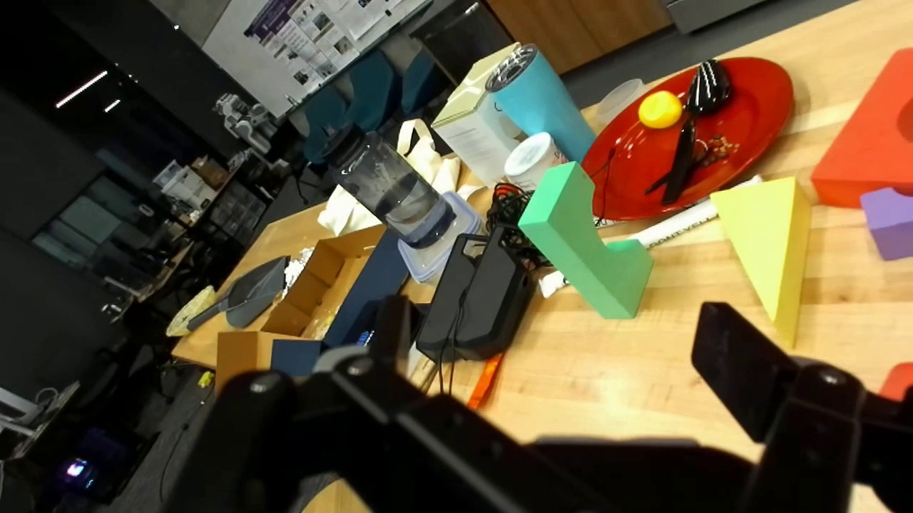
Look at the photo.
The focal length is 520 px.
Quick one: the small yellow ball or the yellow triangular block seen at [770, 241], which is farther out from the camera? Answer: The small yellow ball.
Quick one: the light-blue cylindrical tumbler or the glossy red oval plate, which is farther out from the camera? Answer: The light-blue cylindrical tumbler.
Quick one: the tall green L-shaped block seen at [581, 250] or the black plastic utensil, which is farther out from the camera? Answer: The black plastic utensil.
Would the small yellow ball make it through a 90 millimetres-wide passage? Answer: Yes.
